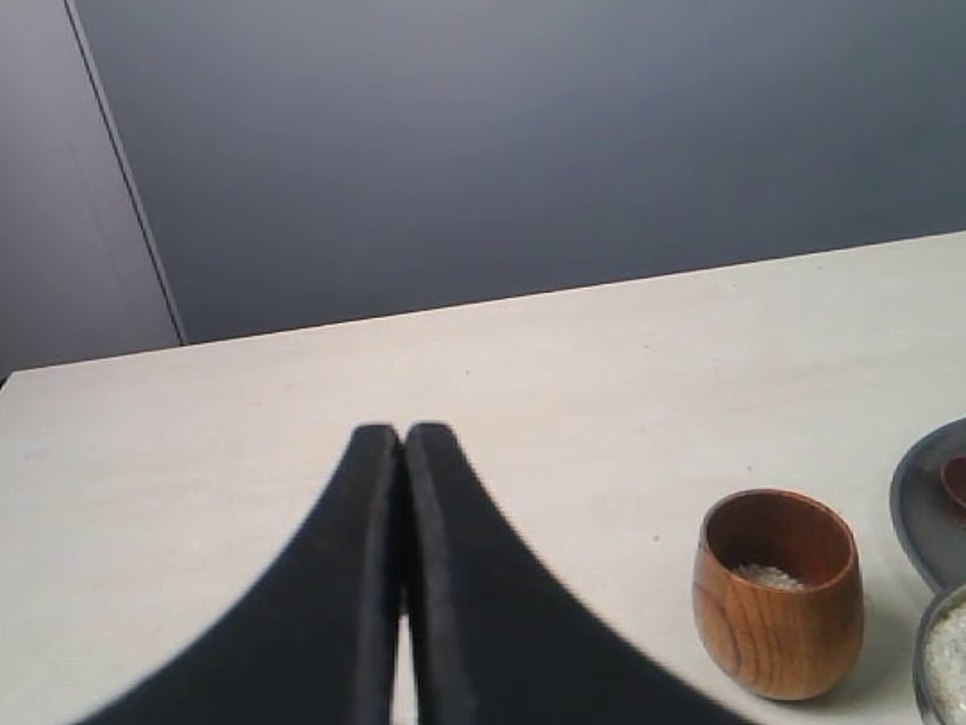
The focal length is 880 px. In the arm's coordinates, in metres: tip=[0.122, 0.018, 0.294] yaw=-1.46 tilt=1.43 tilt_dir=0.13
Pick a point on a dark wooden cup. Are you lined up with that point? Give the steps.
Dark wooden cup: pixel (784, 643)
Spot straight below the gripper: below the picture
Error right in the picture ≈ 0.135 m
Error up in the picture ≈ 0.168 m
Picture right, in the arm's axes = (cos(yaw), sin(yaw)) = (cos(-1.46), sin(-1.46)) = (0.111, -0.994)
Picture up, in the arm's axes = (-sin(yaw), cos(yaw)) = (0.994, 0.111)
Move = error right × picture right + error up × picture up = 0.135 × (0.111, -0.994) + 0.168 × (0.994, 0.111) = (0.182, -0.116) m
New position = tip + move = (0.122, 0.018) + (0.182, -0.116) = (0.304, -0.098) m
Length of the move = √(0.182² + (-0.116)²) = 0.216 m
Lined up (within 0.02 m)? 0.216 ≥ 0.02, so no
